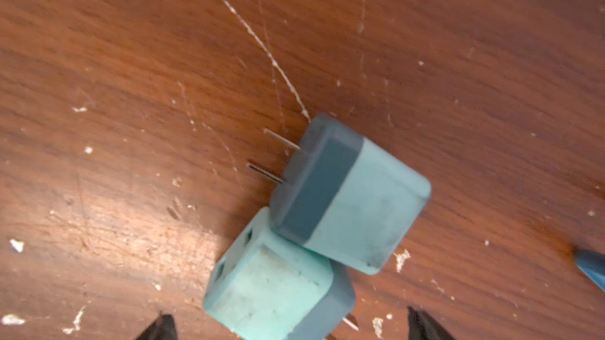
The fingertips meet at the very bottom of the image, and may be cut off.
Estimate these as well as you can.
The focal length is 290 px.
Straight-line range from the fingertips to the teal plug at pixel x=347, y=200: 5 centimetres.
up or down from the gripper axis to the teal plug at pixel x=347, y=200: Up.
